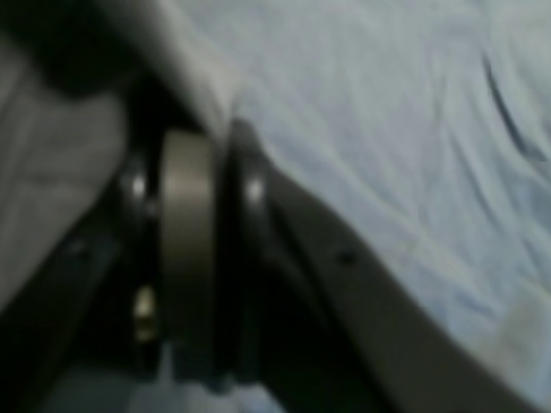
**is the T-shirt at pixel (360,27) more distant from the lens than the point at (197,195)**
yes

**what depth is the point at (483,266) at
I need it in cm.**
27.1 centimeters

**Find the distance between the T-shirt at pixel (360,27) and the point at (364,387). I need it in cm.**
19.6 centimeters

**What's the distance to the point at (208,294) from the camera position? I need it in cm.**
9.7 centimeters

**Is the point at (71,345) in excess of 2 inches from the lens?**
yes

